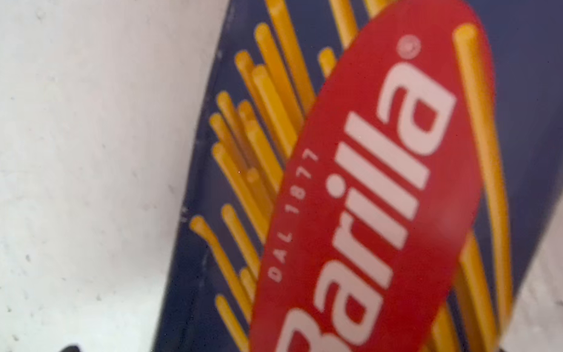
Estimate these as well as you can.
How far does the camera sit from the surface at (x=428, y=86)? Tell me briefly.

Close to 6.8 cm.

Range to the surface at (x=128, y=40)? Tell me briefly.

Depth: 11.5 cm.

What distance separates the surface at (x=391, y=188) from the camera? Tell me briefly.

7.2 cm, roughly.

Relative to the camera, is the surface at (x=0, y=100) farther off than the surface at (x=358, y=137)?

Yes.

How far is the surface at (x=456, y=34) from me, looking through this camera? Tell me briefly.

Roughly 6.7 cm from the viewpoint.

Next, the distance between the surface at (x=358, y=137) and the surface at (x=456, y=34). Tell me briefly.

About 2.3 cm, straight-line.

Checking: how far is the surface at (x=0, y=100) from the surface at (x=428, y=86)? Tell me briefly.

I'd say 13.0 cm.

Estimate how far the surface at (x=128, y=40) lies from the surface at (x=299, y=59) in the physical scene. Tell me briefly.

6.5 cm

